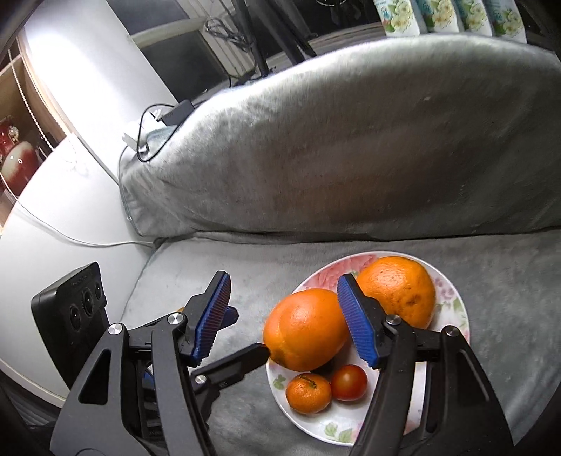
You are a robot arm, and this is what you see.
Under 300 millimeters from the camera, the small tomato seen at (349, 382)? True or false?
true

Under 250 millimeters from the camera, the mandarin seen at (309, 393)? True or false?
true

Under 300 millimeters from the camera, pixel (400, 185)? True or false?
true

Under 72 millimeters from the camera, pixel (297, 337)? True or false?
false

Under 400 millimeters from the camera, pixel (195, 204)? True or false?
true

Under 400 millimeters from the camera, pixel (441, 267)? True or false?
true

